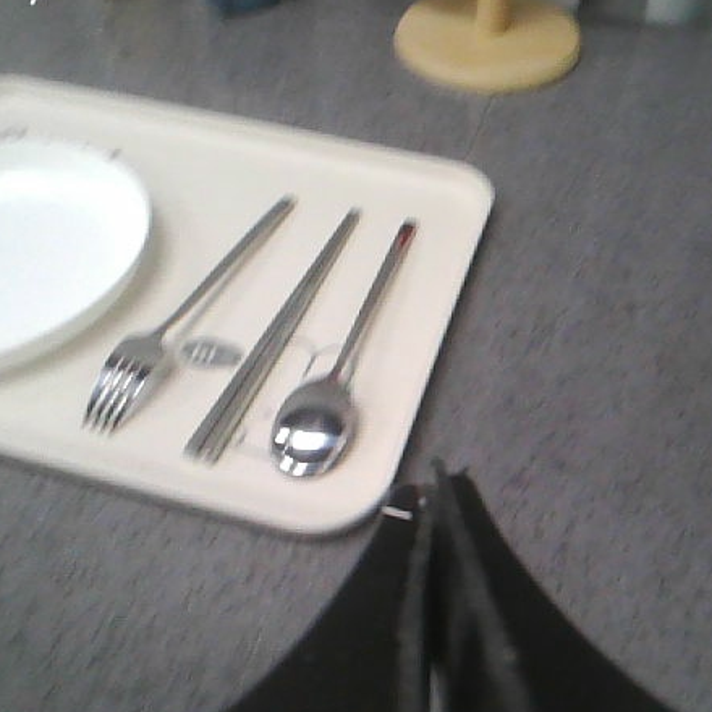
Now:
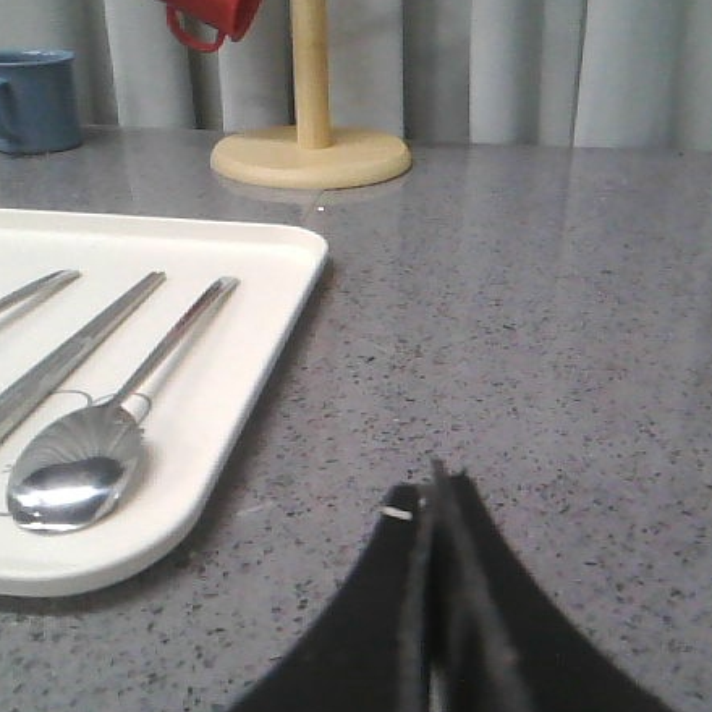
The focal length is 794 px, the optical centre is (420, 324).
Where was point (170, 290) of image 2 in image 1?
[365, 228]
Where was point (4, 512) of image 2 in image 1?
[268, 455]
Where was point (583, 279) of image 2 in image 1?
[709, 252]
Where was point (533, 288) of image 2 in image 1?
[661, 260]
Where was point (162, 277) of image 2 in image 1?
[359, 216]
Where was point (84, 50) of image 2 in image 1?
out of view
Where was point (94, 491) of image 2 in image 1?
[324, 445]
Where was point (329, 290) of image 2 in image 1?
[489, 240]
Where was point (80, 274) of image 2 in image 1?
[297, 199]
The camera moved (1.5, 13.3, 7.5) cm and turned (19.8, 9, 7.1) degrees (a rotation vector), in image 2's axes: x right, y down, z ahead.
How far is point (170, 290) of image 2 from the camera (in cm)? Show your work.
Same point in image 1: (365, 228)
Lens distortion: small
Corrected for the turn = (365, 228) rotated by (-19.8, -9, -7.1) degrees = (239, 523)
Shift in y = 523 − 290 = 233 px
Pixels from centre = 523 − 324 = 199 px
Depth = (focal length × move down − pixels from centre × move ahead) / shift = (794 × 13.3 − 199 × 7.5) / 233 = (10560.2 − 1492.5) / 233 = 9067.7 / 233 = 38.9 cm
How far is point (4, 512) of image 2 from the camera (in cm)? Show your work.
Same point in image 1: (268, 455)
Lens distortion: small
Corrected for the turn = (268, 455) rotated by (-19.8, -9, -7.1) degrees = (142, 813)
Shift in y = 813 − 512 = 301 px
Pixels from centre = 813 − 324 = 489 px
Depth = (focal length × move down − pixels from centre × move ahead) / shift = (794 × 13.3 − 489 × 7.5) / 301 = (10560.2 − 3667.5) / 301 = 6892.7 / 301 = 22.9 cm
